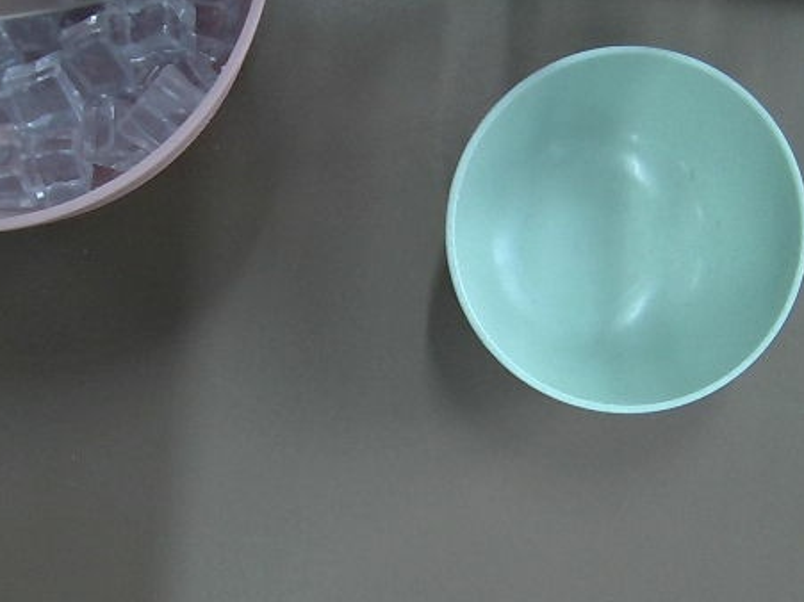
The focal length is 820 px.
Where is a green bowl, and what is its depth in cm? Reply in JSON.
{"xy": [628, 230], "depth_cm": 35.4}
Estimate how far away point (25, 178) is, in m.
0.301
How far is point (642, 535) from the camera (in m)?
0.364
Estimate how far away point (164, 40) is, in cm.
28.8
